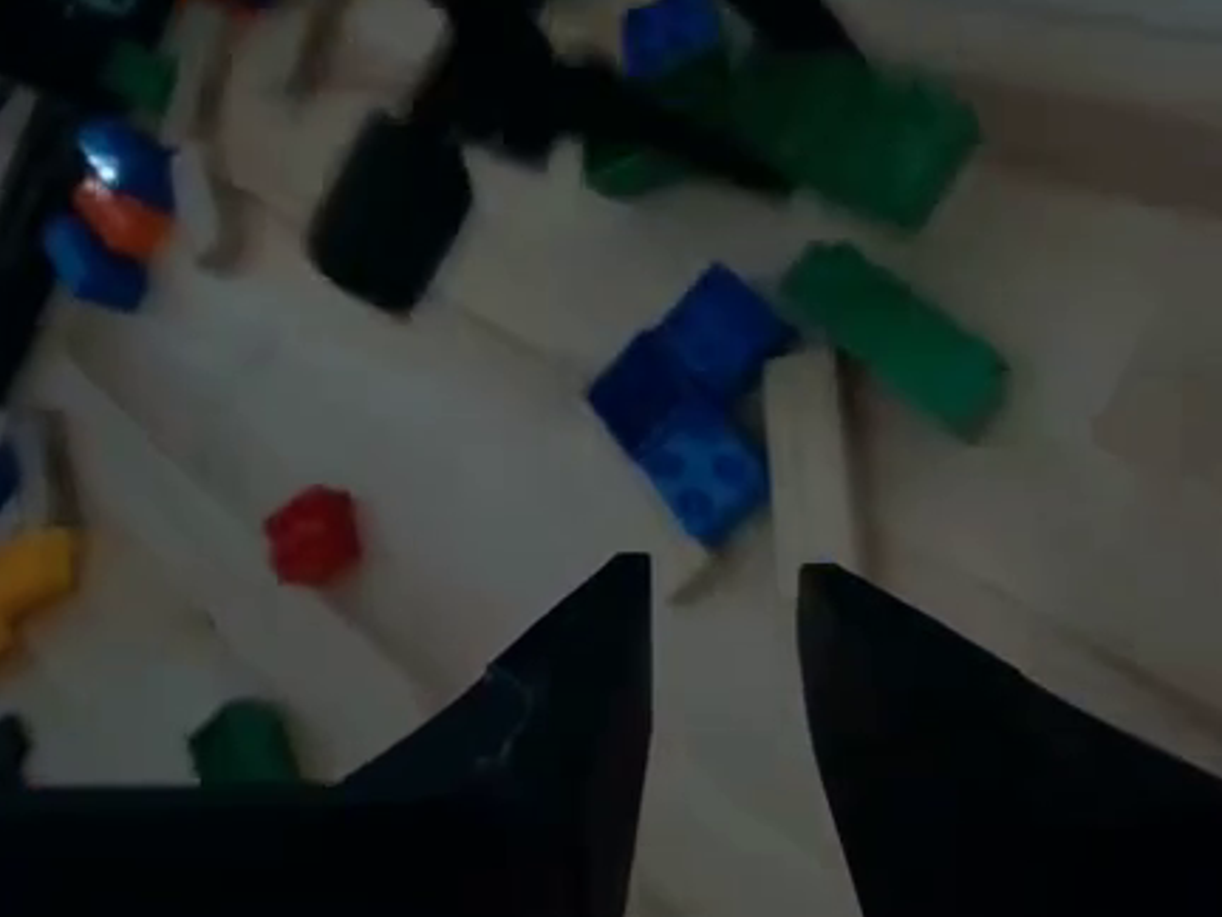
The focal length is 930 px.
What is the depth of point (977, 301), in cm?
27.1
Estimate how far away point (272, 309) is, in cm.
44.9
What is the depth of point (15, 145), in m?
0.596
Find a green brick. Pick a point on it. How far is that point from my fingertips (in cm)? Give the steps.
Where the fingertips would meet: at (736, 588), depth ~ 10.9 cm
Green brick: at (937, 366), depth ~ 24.1 cm
Ahead = object depth - fingertip depth = 24.1 - 10.9 = 13.2 cm
Right of the fingertips ~ 6.5 cm
Down from the fingertips ~ -3.5 cm
Total distance = sqrt(ahead**2 + right**2 + down**2) = sqrt(13.2**2 + 6.5**2 + (-3.5)**2) = 15.1 cm
